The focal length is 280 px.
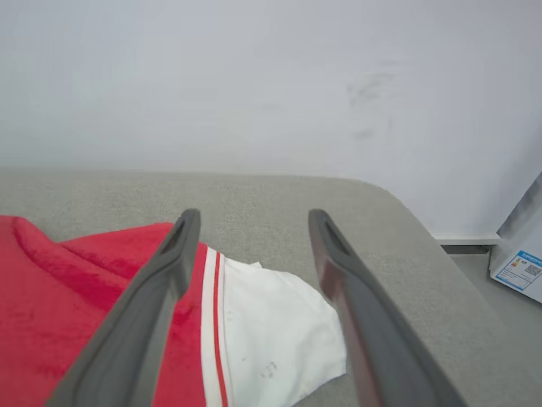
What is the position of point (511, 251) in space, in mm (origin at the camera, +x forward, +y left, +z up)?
(746, -635, -128)

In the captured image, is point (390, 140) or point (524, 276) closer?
point (390, 140)

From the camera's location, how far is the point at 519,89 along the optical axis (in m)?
0.590

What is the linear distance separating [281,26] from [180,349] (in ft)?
1.617

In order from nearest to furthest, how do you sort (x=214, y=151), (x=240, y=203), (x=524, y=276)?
(x=240, y=203)
(x=214, y=151)
(x=524, y=276)

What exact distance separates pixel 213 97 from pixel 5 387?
19.05 inches

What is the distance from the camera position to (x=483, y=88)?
0.578 m

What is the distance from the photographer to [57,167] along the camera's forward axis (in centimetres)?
54.9

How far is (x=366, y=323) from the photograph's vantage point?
6.9 cm

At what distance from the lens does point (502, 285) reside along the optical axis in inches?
31.18

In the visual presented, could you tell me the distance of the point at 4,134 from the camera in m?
0.494

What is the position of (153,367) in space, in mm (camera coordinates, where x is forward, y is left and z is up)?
(63, 28, -39)

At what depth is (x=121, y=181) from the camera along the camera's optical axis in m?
0.382

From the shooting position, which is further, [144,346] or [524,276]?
[524,276]

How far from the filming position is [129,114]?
1.673 feet

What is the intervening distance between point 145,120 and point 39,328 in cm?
43.4

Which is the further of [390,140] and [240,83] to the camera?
[390,140]

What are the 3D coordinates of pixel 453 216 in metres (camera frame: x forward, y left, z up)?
(0.797, -0.513, -0.035)

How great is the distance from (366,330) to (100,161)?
2.075ft

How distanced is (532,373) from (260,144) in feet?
1.660

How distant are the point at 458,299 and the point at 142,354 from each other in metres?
0.340

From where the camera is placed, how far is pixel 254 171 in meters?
0.619

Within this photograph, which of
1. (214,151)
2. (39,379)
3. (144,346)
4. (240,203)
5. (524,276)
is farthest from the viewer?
(524,276)
